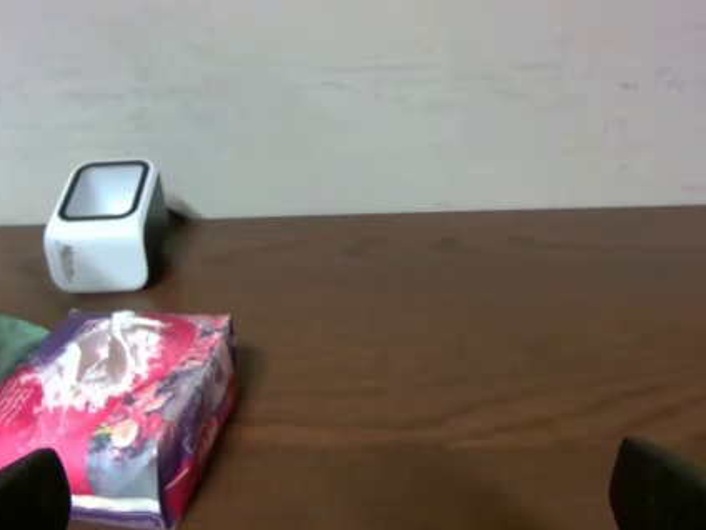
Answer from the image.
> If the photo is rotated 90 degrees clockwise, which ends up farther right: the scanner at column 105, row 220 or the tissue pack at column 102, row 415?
the scanner
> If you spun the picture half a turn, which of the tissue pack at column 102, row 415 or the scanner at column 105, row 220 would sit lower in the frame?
the scanner
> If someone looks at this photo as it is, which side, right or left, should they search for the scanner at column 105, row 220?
left
